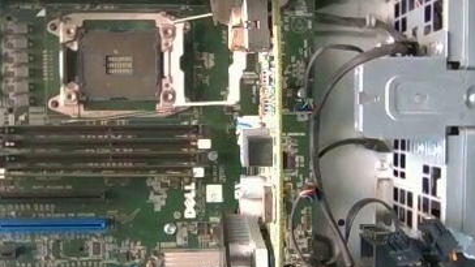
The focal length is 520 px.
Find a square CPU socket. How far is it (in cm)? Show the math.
Position in the image: (119, 63)
Endpoints: (79, 63), (160, 60)
Size in the image = √((160 - 79)² + (63 - 60)²) = 81 px
True size ≈ 5.8 cm
Depth = focal length × true size / size in the image = 520 × 5.8 / 81 = 37.2 cm
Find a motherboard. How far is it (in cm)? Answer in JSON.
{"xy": [95, 119], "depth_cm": 37.3}
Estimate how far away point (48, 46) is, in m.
0.371
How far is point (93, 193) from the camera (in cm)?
37.4
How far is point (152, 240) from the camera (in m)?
0.381
